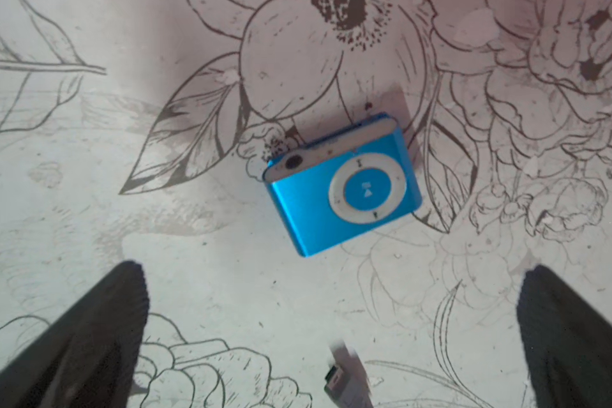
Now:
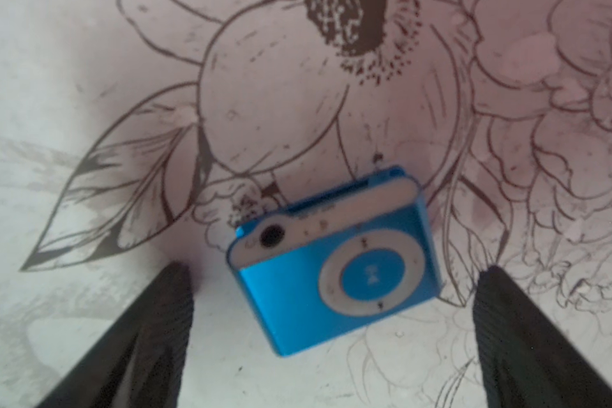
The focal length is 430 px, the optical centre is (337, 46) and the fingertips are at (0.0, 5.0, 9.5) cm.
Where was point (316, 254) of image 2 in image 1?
[325, 171]
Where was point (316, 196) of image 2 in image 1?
[324, 136]
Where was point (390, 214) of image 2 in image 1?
[376, 140]
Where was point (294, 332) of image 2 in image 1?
[312, 235]
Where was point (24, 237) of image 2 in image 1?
[123, 168]
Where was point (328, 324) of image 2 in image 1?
[337, 229]
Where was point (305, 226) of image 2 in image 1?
[317, 154]
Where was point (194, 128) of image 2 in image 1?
[237, 85]
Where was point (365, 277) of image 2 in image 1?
[362, 191]
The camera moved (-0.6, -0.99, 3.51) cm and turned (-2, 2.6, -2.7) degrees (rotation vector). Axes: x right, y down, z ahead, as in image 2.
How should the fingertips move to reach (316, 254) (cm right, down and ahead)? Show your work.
Same point in image 1: (325, 171)
Lens distortion: small
Corrected for the turn = (325, 171) rotated by (2, -2.6, 2.7) degrees = (300, 154)
Parallax in y = 154 − 254 = -100 px
Pixels from centre = 154 − 46 = 108 px
Depth = (focal length × move down − pixels from centre × move ahead) ÷ parallax = (430 × (-0.99) − 108 × 3.51) ÷ (-100) = (-425.7 − 379.08) ÷ (-100) = -804.78 ÷ (-100) = 8.0 cm
Right of the camera ≈ -0.4 cm
Down from the camera ≈ 3.6 cm
Offset = (right, down, depth) − fingertips = (-0.4, 3.6, 8.0) − (0.0, 5.0, 9.5) = (-0.4, -1.4, -1.5) cm
Between the fingers? no
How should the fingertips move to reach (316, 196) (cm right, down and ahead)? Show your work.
Same point in image 1: (324, 136)
Lens distortion: small
Corrected for the turn = (324, 136) rotated by (2, -2.6, 2.7) degrees = (301, 119)
Parallax in y = 119 − 196 = -77 px
Pixels from centre = 119 − 46 = 73 px
Depth = (focal length × move down − pixels from centre × move ahead) ÷ parallax = (430 × (-0.99) − 73 × 3.51) ÷ (-77) = (-425.7 − 256.23) ÷ (-77) = -681.93 ÷ (-77) = 8.9 cm
Right of the camera ≈ -0.4 cm
Down from the camera ≈ 2.9 cm
Offset = (right, down, depth) − fingertips = (-0.4, 2.9, 8.9) − (0.0, 5.0, 9.5) = (-0.4, -2.1, -0.6) cm
Between the fingers? no
